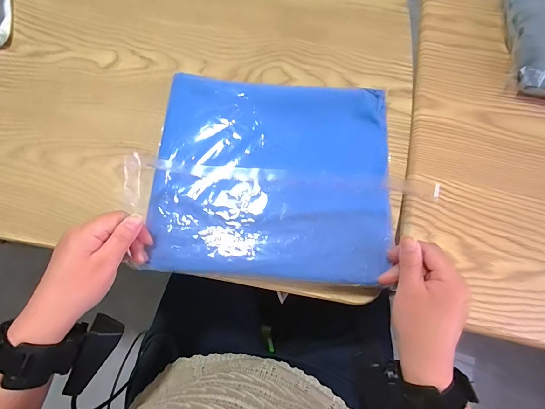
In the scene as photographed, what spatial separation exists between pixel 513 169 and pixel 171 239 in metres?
0.423

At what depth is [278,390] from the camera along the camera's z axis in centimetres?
34.2

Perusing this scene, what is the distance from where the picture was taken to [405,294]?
0.273 meters

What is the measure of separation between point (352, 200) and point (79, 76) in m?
0.407

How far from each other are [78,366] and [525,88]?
0.609 m

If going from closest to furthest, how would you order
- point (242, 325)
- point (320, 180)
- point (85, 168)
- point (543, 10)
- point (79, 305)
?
point (79, 305) < point (320, 180) < point (85, 168) < point (543, 10) < point (242, 325)

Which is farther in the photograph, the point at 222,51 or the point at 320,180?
the point at 222,51

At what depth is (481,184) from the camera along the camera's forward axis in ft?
1.234

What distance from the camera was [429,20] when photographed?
18.47 inches

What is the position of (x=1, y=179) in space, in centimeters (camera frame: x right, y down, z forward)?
(-32.8, -3.0, 36.7)

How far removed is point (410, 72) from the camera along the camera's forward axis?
434 millimetres

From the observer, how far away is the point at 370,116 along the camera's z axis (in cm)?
36.2

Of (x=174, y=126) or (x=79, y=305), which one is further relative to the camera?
(x=174, y=126)

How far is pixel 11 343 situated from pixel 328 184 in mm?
317

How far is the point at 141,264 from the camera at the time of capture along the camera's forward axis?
0.313m

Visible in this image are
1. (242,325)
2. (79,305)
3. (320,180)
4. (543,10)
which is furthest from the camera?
(242,325)

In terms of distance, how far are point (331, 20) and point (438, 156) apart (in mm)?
265

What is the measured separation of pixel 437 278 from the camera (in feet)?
0.881

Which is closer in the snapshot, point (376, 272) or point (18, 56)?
point (376, 272)

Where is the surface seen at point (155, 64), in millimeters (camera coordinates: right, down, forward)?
(-166, -199, 432)

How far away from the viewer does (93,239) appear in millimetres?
276

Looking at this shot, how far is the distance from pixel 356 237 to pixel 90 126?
0.362 metres

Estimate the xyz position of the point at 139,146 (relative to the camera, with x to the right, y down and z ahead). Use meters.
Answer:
(-0.172, -0.075, 0.392)
